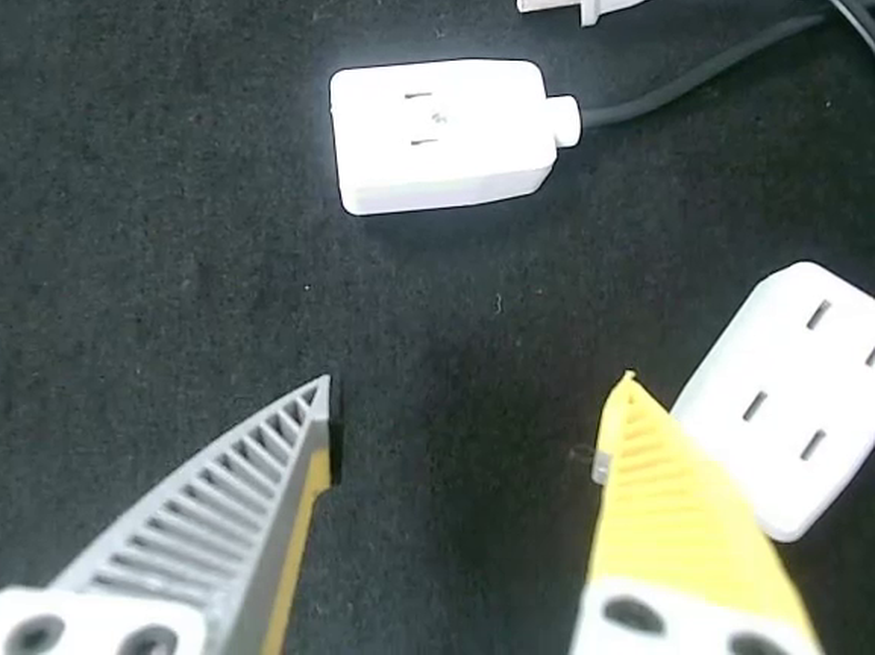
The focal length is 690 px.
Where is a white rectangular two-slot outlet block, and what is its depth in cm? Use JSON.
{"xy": [435, 135], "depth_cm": 15.3}
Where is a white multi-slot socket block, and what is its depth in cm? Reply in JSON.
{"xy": [792, 398], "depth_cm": 13.0}
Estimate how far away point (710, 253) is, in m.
0.16
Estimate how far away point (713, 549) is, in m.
0.09
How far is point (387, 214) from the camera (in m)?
0.17
